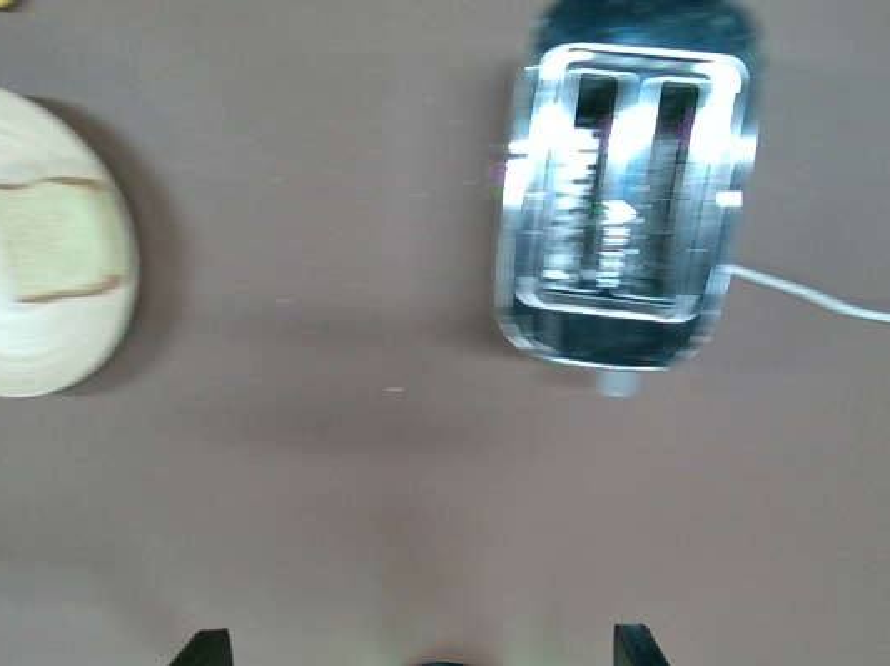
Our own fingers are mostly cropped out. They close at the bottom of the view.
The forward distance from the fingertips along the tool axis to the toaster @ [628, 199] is 12 inches.
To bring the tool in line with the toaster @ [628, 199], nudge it right.
